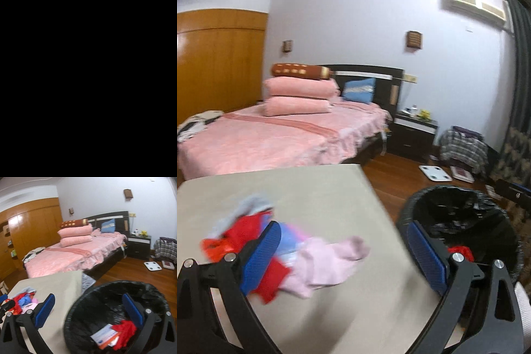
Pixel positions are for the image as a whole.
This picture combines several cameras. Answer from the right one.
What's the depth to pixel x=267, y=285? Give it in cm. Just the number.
14.5
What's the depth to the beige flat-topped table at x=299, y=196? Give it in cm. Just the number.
36.5
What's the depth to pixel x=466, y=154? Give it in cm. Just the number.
161.9
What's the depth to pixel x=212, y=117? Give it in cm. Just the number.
118.1
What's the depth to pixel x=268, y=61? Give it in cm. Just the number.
251.5
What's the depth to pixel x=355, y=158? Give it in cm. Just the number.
130.0
